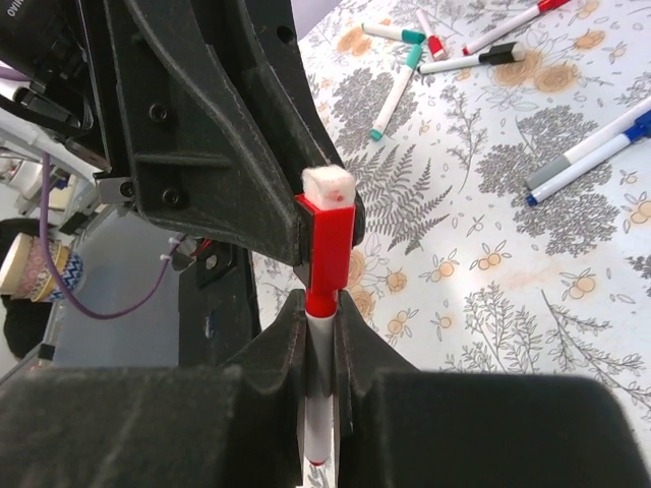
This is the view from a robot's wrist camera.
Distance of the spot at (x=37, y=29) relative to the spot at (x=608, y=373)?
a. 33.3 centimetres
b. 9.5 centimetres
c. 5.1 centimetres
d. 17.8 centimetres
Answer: a
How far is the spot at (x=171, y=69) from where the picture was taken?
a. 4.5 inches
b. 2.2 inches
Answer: a
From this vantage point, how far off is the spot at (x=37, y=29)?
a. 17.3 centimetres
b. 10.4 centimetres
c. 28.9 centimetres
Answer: a
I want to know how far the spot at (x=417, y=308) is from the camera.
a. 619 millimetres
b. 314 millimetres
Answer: b
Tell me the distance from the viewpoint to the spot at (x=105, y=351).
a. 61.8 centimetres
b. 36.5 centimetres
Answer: a
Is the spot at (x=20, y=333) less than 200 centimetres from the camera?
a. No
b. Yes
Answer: b
